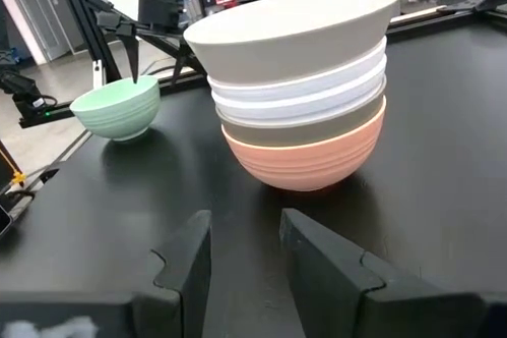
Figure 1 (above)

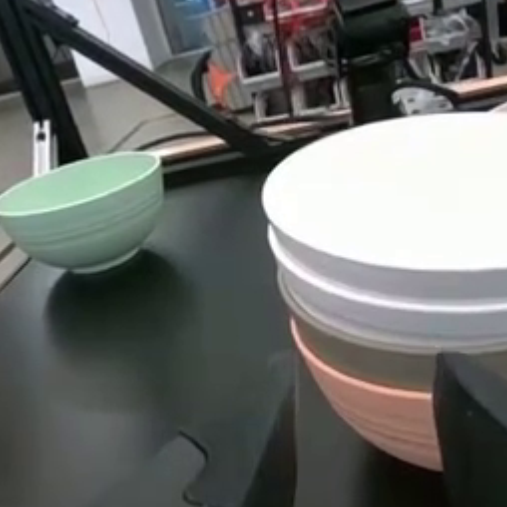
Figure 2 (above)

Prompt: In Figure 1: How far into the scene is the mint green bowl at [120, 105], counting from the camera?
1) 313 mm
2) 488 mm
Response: 2

